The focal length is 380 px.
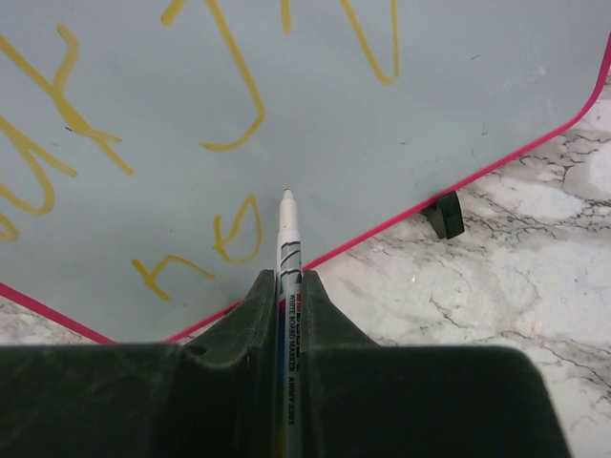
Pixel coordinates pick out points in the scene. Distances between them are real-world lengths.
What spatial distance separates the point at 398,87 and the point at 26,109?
15.5 centimetres

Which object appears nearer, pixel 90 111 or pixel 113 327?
pixel 90 111

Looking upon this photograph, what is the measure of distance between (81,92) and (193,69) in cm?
4.1

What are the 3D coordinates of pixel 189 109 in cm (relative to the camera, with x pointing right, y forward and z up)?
(-4.9, 15.3, 5.0)

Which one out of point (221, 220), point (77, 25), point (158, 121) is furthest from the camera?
point (221, 220)

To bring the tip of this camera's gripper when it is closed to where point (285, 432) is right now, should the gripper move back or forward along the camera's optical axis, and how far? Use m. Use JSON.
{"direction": "back", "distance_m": 0.053}

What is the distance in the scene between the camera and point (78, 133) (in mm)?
145

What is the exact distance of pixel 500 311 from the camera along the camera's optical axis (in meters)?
0.248

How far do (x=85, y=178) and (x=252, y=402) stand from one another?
0.432 ft

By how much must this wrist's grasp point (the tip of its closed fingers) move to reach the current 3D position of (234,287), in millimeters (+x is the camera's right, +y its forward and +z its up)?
(-41, 90, -16)

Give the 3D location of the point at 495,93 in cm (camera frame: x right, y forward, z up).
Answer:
(10.3, 20.4, 7.6)

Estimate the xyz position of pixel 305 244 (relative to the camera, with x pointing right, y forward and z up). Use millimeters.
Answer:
(-1, 235, -8)

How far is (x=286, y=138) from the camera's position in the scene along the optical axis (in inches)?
7.04

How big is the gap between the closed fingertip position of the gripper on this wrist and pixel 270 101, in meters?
0.078

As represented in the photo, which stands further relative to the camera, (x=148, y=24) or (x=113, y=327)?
(x=113, y=327)

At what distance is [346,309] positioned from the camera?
261 millimetres

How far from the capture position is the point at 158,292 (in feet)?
0.717

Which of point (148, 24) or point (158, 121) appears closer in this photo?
point (148, 24)

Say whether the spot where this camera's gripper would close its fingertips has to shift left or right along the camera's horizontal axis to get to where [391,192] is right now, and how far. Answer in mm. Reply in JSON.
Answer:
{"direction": "right", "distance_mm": 57}

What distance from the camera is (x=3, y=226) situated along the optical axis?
159 mm

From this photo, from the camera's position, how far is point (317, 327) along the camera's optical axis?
8.9cm

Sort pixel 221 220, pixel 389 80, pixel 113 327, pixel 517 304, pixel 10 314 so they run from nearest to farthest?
pixel 389 80
pixel 221 220
pixel 113 327
pixel 517 304
pixel 10 314

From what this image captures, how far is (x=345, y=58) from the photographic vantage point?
16.1 centimetres

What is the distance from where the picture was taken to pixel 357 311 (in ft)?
0.853

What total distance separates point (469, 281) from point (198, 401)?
0.795ft

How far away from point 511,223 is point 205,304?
21.4 centimetres

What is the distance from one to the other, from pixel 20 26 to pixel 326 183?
14.0cm
